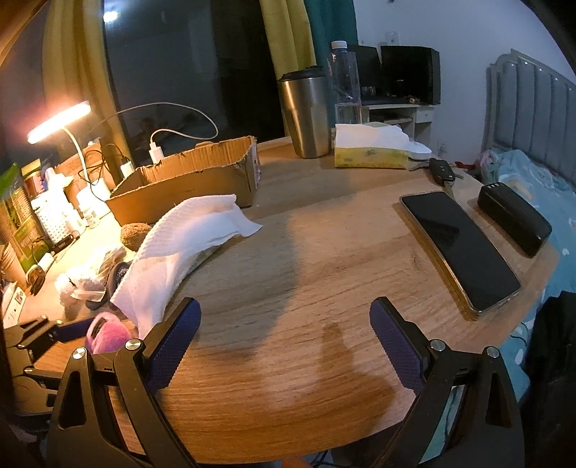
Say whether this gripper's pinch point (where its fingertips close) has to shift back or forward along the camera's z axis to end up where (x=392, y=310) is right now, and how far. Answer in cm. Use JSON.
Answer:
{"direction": "back", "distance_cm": 3.9}

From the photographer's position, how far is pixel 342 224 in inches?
9.14

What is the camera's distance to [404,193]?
10.14 inches

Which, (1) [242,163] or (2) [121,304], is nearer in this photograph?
(2) [121,304]

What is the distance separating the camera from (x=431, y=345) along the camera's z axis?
6.2cm

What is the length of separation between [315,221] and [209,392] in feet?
0.65

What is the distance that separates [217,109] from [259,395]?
3.260ft

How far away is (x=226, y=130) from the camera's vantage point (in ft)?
2.92

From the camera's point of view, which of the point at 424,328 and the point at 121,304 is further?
the point at 121,304

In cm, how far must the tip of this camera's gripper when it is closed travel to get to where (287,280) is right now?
6.1

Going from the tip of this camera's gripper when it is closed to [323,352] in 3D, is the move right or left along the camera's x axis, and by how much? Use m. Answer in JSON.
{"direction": "right", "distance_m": 0.025}

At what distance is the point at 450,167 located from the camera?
258 millimetres

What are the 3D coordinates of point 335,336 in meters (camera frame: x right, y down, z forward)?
(0.035, 0.071, 0.141)

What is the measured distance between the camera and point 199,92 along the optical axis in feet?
2.40

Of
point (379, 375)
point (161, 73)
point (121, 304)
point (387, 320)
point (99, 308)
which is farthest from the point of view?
point (161, 73)

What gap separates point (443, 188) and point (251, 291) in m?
0.29

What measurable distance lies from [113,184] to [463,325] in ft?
2.37

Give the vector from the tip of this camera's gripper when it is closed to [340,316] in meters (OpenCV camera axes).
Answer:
(0.040, 0.023, 0.024)

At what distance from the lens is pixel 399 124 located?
1172 millimetres

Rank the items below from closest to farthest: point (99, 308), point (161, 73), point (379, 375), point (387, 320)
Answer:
1. point (387, 320)
2. point (379, 375)
3. point (99, 308)
4. point (161, 73)

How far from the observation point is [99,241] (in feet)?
1.02

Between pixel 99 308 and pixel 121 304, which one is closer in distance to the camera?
pixel 121 304

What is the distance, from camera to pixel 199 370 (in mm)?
133

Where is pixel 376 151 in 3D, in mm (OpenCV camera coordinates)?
(137, -127, 296)

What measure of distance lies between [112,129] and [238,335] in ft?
2.21

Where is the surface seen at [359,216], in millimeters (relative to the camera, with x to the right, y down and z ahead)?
(84, -22, 239)

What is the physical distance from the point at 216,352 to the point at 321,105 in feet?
1.23
